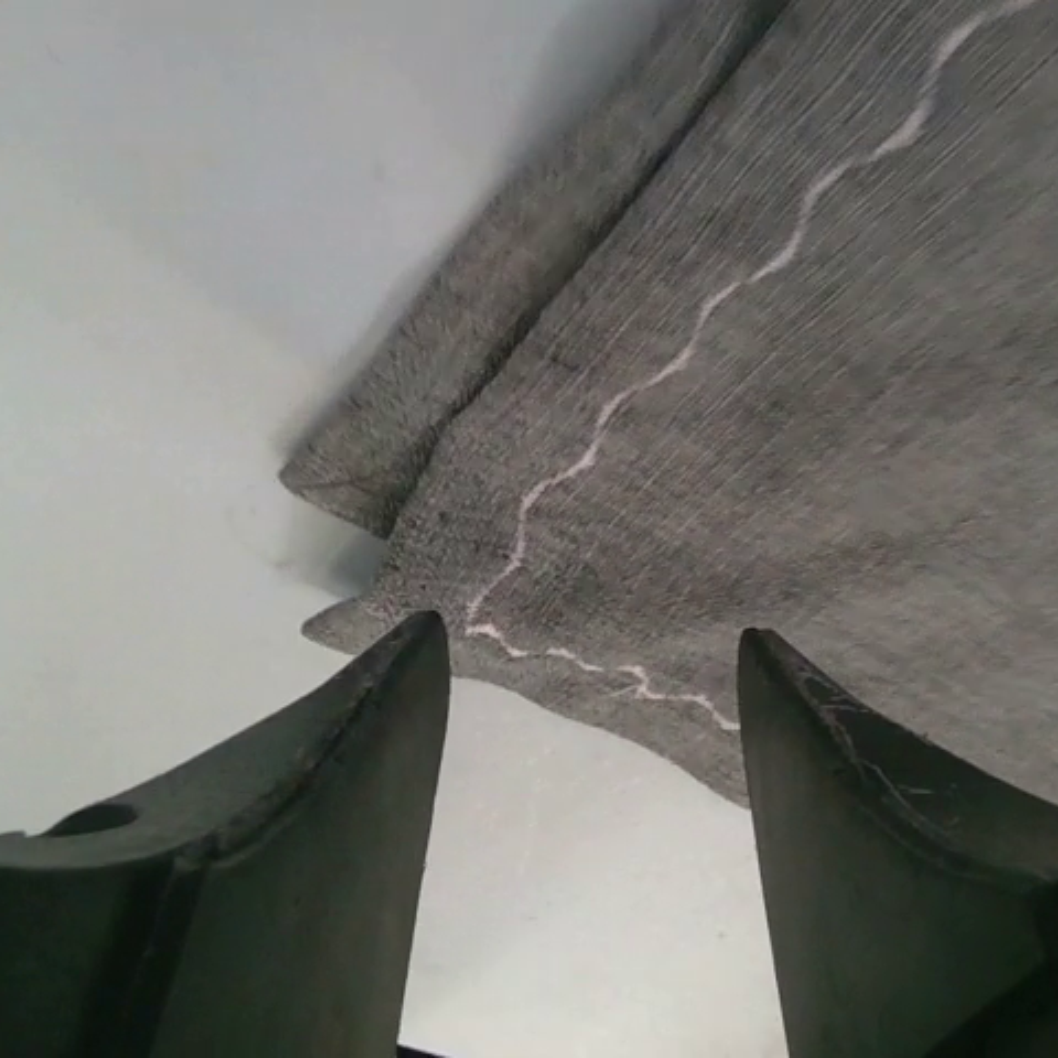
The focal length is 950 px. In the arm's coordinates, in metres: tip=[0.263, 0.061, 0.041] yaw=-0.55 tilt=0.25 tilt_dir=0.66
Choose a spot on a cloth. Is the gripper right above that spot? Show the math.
Cloth: at (964, 353)
Spot straight below the gripper: (571, 533)
Offset right in the image ≈ 0.066 m
Offset up in the image ≈ 0.034 m
Image right, in the arm's axes = (cos(yaw), sin(yaw)) = (cos(-0.55), sin(-0.55)) = (0.853, -0.523)
Image up, in the arm's axes = (-sin(yaw), cos(yaw)) = (0.523, 0.853)
Move = offset right × image right + offset up × image up = 0.066 × (0.853, -0.523) + 0.034 × (0.523, 0.853) = (0.074, -0.006) m
Goal = tip + move = (0.263, 0.061) + (0.074, -0.006) = (0.337, 0.055) m
Distance to move = √(0.074² + (-0.006)²) = 0.074 m
Lined up (within 0.02 m)? 0.074 ≥ 0.02, so no
